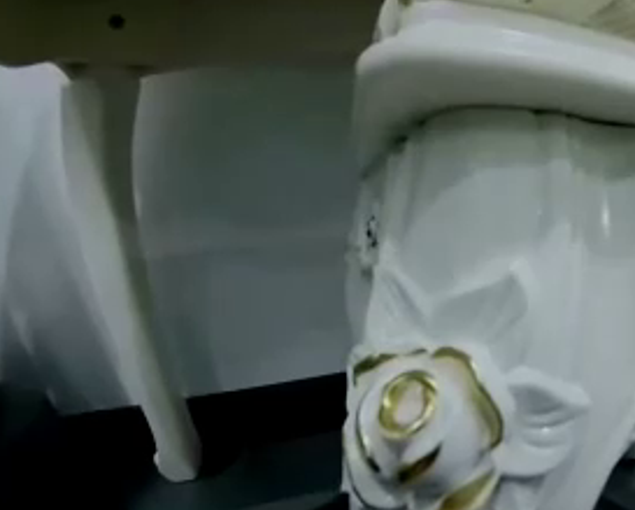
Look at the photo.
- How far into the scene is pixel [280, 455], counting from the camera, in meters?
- 0.505 meters
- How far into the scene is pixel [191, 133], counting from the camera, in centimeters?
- 46.6 centimeters
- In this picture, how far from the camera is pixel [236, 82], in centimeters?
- 44.6 centimeters
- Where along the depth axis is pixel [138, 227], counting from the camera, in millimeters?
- 485 millimeters
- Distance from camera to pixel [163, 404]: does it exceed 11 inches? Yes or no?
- yes
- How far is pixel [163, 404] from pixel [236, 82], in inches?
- 16.1 inches
